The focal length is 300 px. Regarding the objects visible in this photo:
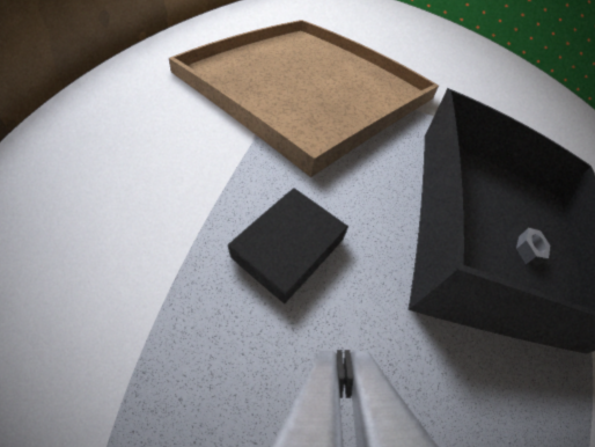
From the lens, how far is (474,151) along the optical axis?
301 millimetres

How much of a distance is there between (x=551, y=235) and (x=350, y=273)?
0.825 feet

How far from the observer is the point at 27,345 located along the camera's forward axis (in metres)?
0.15

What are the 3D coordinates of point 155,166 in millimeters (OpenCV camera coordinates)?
(-135, -55, 259)

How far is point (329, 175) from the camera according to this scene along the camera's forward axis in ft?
0.87

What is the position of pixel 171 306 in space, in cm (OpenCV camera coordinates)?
(-8.7, 5.7, 18.8)

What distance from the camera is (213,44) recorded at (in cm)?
37.0

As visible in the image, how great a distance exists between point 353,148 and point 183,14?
567 millimetres

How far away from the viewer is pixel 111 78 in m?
0.35

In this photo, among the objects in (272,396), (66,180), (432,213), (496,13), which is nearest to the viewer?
(272,396)

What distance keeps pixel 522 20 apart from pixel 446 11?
10.07 inches

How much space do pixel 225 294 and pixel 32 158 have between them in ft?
1.02

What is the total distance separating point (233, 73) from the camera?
354 millimetres

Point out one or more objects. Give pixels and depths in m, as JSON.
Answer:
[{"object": "nut", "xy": [529, 250], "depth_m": 0.219}, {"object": "box", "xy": [287, 243], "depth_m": 0.200}, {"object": "tray", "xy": [303, 88], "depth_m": 0.342}, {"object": "bin", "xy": [496, 215], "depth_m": 0.256}]

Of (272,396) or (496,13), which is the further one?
(496,13)

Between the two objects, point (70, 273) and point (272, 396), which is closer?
point (272, 396)

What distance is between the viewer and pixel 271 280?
7.26 inches

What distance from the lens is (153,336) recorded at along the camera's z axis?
0.574ft
